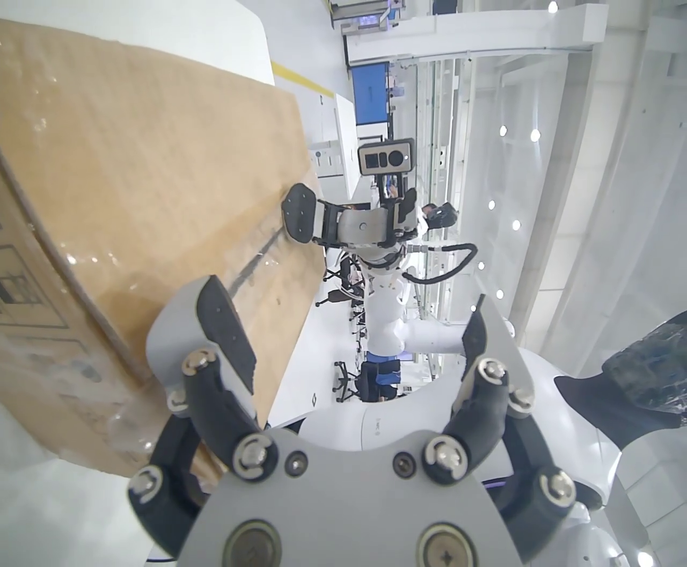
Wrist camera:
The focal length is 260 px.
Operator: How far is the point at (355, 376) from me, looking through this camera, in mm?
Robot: 4146
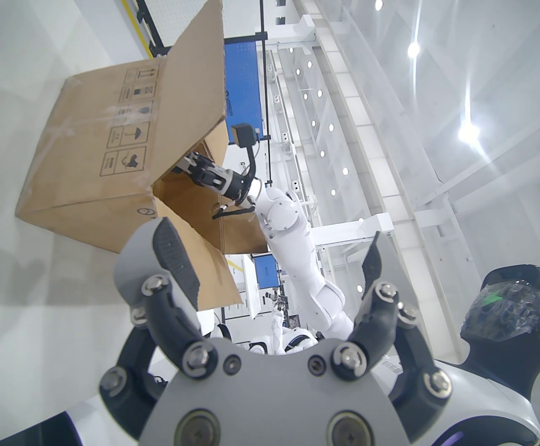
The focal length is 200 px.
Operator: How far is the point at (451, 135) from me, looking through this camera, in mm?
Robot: 3679
